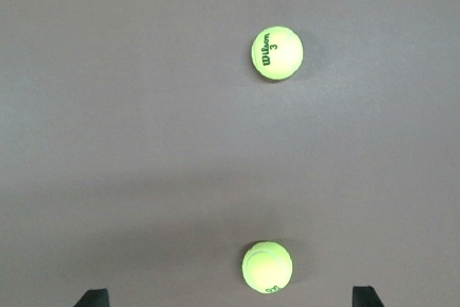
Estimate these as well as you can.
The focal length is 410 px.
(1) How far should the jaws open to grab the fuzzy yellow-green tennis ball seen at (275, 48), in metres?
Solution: 0.065 metres
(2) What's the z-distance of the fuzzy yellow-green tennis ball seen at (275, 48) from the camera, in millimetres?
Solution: 518 millimetres
